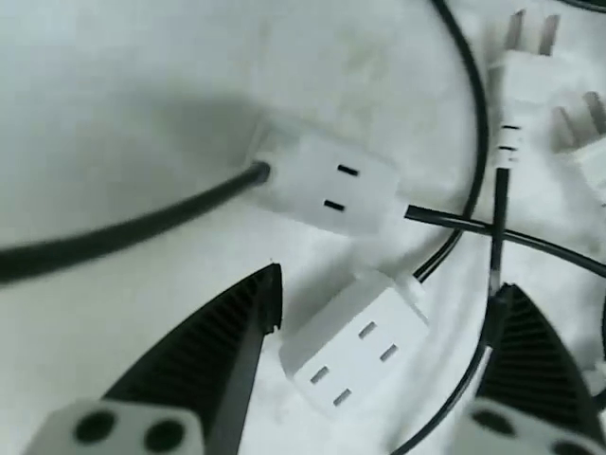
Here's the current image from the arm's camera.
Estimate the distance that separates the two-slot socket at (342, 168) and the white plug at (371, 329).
5.5cm

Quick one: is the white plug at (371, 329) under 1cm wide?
No

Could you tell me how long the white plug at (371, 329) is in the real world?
5.5cm

